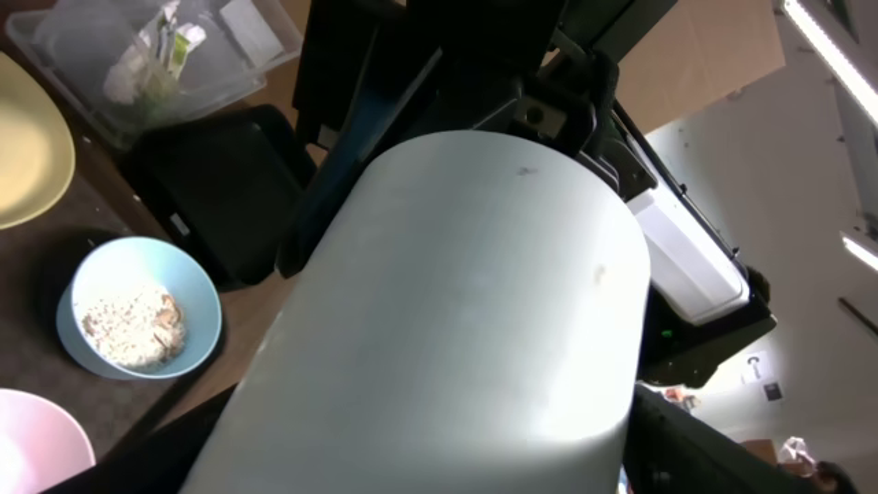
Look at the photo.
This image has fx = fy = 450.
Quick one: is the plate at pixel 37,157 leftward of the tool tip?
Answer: yes
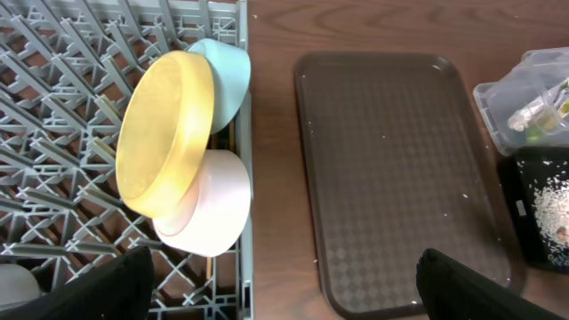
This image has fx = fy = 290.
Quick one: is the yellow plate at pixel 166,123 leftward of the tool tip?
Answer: yes
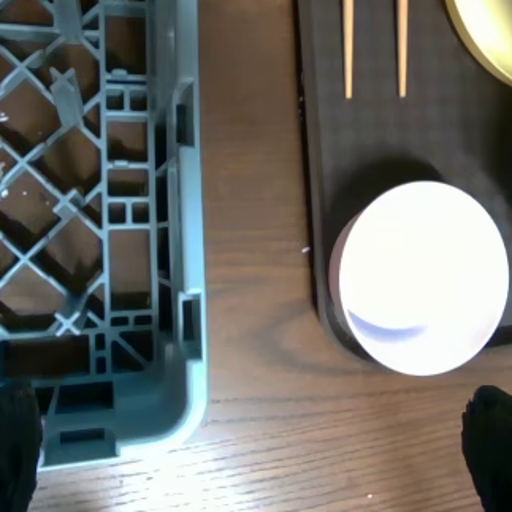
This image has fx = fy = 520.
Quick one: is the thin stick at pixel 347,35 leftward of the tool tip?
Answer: no
